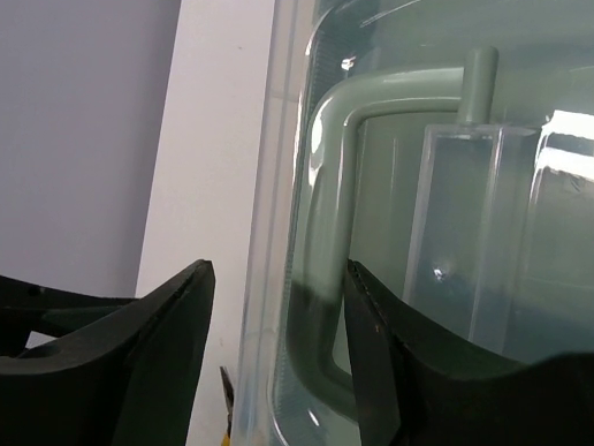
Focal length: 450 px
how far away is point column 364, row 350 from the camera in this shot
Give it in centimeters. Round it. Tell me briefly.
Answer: Point column 364, row 350 sits about 11 centimeters away.
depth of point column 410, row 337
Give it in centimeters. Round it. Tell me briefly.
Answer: I'd say 9 centimeters.
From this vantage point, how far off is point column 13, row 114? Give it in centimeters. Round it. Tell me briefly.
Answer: Around 59 centimeters.
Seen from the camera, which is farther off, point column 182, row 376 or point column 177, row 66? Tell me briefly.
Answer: Point column 177, row 66 is the farther one.
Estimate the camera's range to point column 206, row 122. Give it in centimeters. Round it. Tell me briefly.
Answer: About 60 centimeters.
